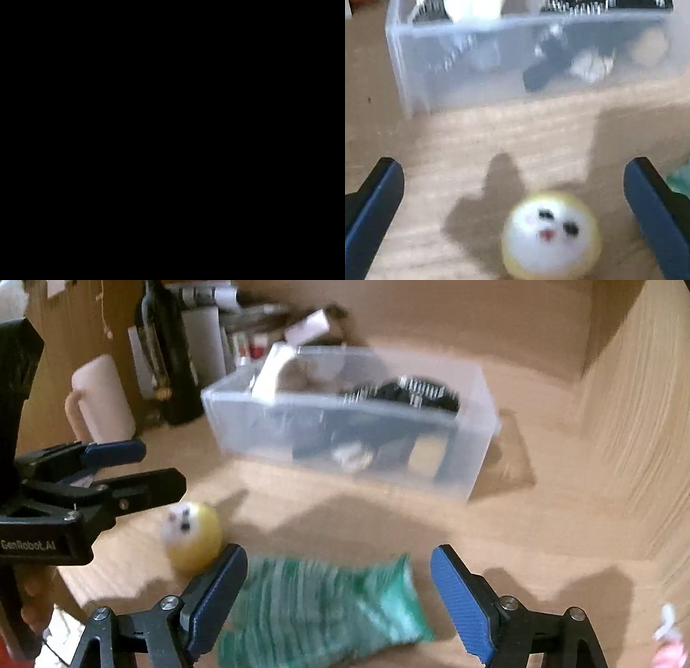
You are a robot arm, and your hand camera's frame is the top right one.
**i need the depth for the yellow-and-white plush ball near (550,244)
[meters]**
0.135 m

**I'm wondering how far the point at (536,118) is from the yellow-and-white plush ball near (550,244). [meters]**
0.113 m

**Camera distance of the point at (679,23) in meters?**
0.209 m

**Compute the depth of the point at (347,263) in camera coordinates. [meters]**
0.069 m

**How far does the camera sit from the point at (540,90) in meters?**
0.236 m

**Based on this photo, what's the distance between the point at (347,263) and the point at (540,90) in meters?**
0.191 m

**Distance of the point at (393,222) from the lens in meters?**
0.171 m

